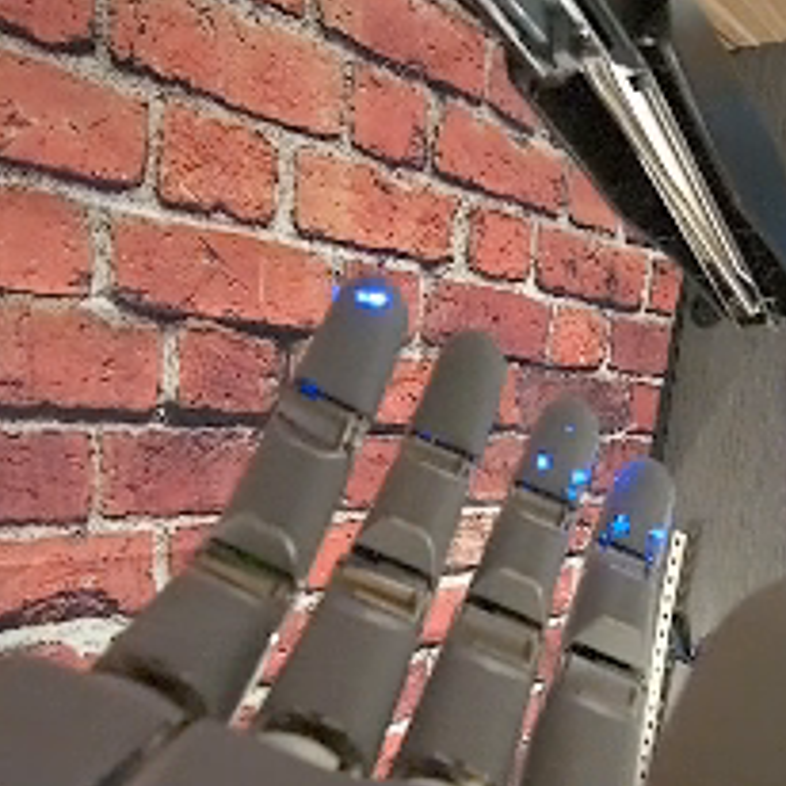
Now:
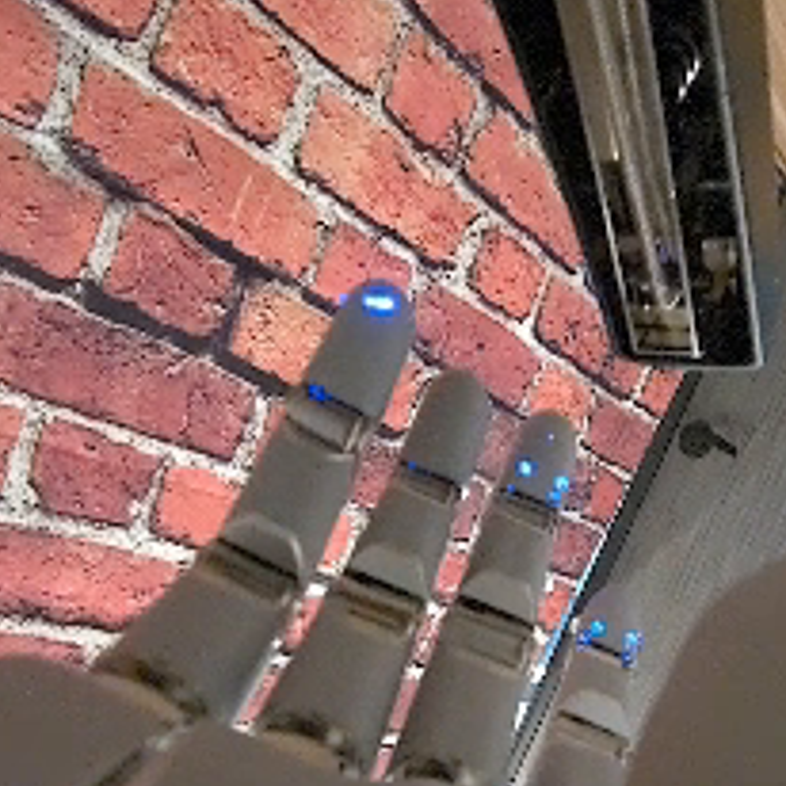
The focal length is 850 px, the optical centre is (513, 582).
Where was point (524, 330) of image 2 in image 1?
[528, 287]
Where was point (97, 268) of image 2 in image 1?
[170, 390]
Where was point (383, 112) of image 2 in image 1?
[353, 149]
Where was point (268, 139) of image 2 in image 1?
[269, 217]
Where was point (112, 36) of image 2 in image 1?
[122, 189]
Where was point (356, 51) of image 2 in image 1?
[316, 107]
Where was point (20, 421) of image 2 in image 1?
[151, 540]
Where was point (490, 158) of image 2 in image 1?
[455, 146]
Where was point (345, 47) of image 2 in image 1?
[306, 108]
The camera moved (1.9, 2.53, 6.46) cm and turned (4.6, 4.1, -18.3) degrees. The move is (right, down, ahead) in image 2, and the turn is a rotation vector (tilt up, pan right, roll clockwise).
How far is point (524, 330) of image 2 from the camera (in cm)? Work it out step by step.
Match in image 1: (528, 287)
Lens distortion: small, but non-square pixels can throw off triangulation
Estimated depth ≈ 81.6 cm
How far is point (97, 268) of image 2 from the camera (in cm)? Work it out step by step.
Match in image 1: (170, 390)
Lens distortion: small, but non-square pixels can throw off triangulation
Estimated depth ≈ 53.1 cm
